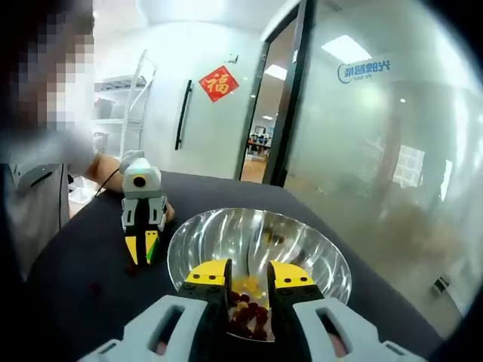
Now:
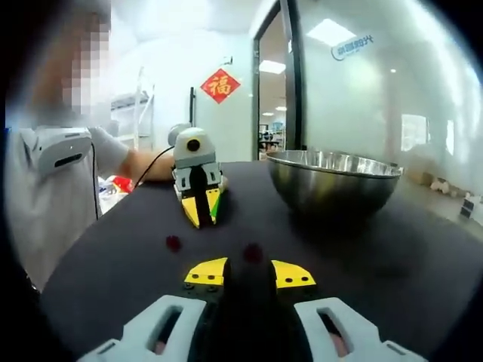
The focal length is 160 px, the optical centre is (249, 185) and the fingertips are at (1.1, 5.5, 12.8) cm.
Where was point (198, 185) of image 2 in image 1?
[141, 224]
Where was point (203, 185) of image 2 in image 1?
[144, 224]
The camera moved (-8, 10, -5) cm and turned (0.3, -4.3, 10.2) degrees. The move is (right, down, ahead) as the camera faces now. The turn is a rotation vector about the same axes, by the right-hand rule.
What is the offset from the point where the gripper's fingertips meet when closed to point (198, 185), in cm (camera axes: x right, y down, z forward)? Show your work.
Same point in image 1: (141, 224)
Lens distortion: too large to triangulate
Depth by eye ≈ 27.8 cm
Right of the camera ≈ -9.1 cm
Down from the camera ≈ 0.1 cm
From the fingertips = (right, down, depth) − fingertips = (-9.1, 0.1, 27.8) − (1.1, 5.5, 12.8) = (-10.2, -5.4, 15.0) cm
Between the fingers? no
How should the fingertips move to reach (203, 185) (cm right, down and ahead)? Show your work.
Same point in image 1: (144, 224)
Lens distortion: too large to triangulate
Depth by eye ≈ 27.8 cm
Right of the camera ≈ -8.2 cm
Down from the camera ≈ 0.1 cm
From the fingertips = (right, down, depth) − fingertips = (-8.2, 0.1, 27.8) − (1.1, 5.5, 12.8) = (-9.3, -5.4, 15.0) cm
Between the fingers? no
